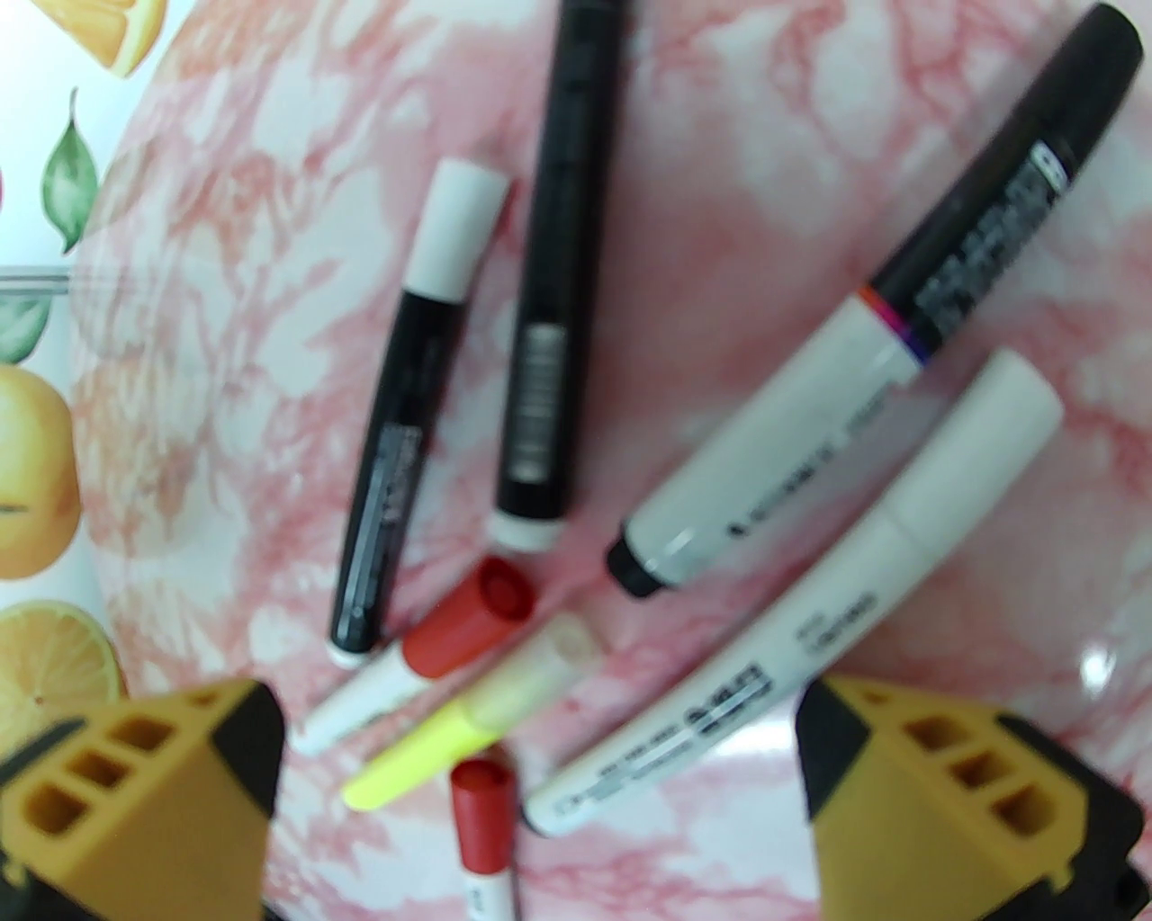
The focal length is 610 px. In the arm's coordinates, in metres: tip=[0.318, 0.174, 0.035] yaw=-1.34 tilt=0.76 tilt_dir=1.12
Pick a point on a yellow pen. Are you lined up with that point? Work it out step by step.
Yellow pen: pixel (562, 654)
Where the gripper would land if lowered vertically: (650, 664)
Error right in the picture ≈ -0.016 m
Error up in the picture ≈ 0.002 m
Picture right, in the arm's axes = (cos(yaw), sin(yaw)) = (cos(-1.34), sin(-1.34)) = (0.229, -0.973)
Picture up, in the arm's axes = (-sin(yaw), cos(yaw)) = (0.973, 0.229)
Move = error right × picture right + error up × picture up = -0.016 × (0.229, -0.973) + 0.002 × (0.973, 0.229) = (-0.002, 0.016) m
Target = tip + move = (0.318, 0.174) + (-0.002, 0.016) = (0.316, 0.190) m
Distance to move = √((-0.002)² + 0.016²) = 0.016 m
Lined up (within 0.02 m)? 0.016 < 0.02, so yes
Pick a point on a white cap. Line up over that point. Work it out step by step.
White cap: pixel (465, 196)
Where the gripper would land if lowered vertically: (650, 664)
Error right in the picture ≈ -0.039 m
Error up in the picture ≈ 0.102 m
Picture right, in the arm's axes = (cos(yaw), sin(yaw)) = (cos(-1.34), sin(-1.34)) = (0.229, -0.973)
Picture up, in the arm's axes = (-sin(yaw), cos(yaw)) = (0.973, 0.229)
Move = error right × picture right + error up × picture up = -0.039 × (0.229, -0.973) + 0.102 × (0.973, 0.229) = (0.090, 0.061) m
Target = tip + move = (0.318, 0.174) + (0.090, 0.061) = (0.408, 0.235) m
Distance to move = √(0.090² + 0.061²) = 0.109 m
Lined up to begin with (within 0.02 m)? 0.109 ≥ 0.02, so no
